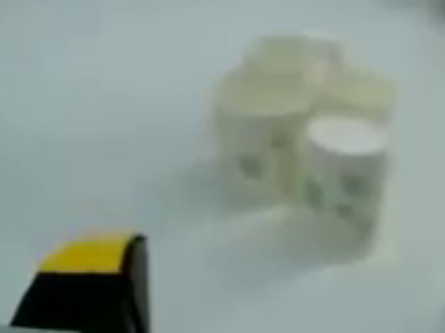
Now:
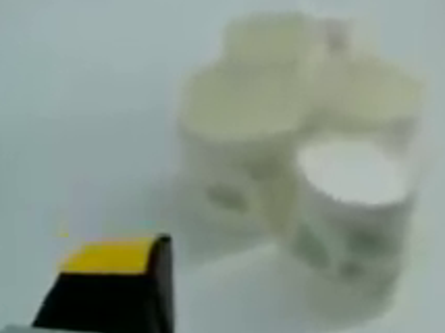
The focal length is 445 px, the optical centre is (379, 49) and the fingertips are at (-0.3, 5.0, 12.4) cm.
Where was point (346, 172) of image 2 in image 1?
[342, 137]
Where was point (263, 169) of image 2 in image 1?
[280, 141]
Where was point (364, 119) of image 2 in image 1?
[357, 104]
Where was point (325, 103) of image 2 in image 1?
[328, 93]
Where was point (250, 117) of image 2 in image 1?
[272, 102]
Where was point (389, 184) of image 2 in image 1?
[373, 144]
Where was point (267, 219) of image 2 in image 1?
[278, 184]
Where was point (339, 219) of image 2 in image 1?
[337, 167]
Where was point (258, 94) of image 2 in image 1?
[276, 88]
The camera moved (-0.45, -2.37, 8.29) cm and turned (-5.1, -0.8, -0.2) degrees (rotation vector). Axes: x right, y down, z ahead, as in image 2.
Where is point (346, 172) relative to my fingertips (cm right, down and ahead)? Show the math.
In image 1: (342, 137)
Lens distortion: small
Without the rotation = (342, 137) rotated by (5.1, 0.8, 0.2) degrees = (348, 96)
Parallax in y = 96 − 172 = -76 px
Pixels from centre = 96 − 49 = 47 px
Depth = (focal length × move down − pixels from centre × move ahead) ÷ parallax = (445 × (-2.37) − 47 × 8.29) ÷ (-76) = (-1054.65 − 389.63) ÷ (-76) = -1444.28 ÷ (-76) = 19.0 cm
Right of the camera ≈ -1.4 cm
Down from the camera ≈ 5.4 cm
Offset = (right, down, depth) − fingertips = (-1.4, 5.4, 19.0) − (-0.3, 5.0, 12.4) = (-1.1, 0.4, 6.6) cm
Between the fingers? no
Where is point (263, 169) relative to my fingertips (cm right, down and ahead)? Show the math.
In image 1: (280, 141)
Lens distortion: small
Without the rotation = (280, 141) rotated by (5.1, 0.8, 0.2) degrees = (288, 100)
Parallax in y = 100 − 169 = -69 px
Pixels from centre = 100 − 49 = 51 px
Depth = (focal length × move down − pixels from centre × move ahead) ÷ parallax = (445 × (-2.37) − 51 × 8.29) ÷ (-69) = (-1054.65 − 422.79) ÷ (-69) = -1477.44 ÷ (-69) = 21.4 cm
Right of the camera ≈ -5.9 cm
Down from the camera ≈ 6.1 cm
Offset = (right, down, depth) − fingertips = (-5.9, 6.1, 21.4) − (-0.3, 5.0, 12.4) = (-5.6, 1.1, 9.0) cm
Between the fingers? no
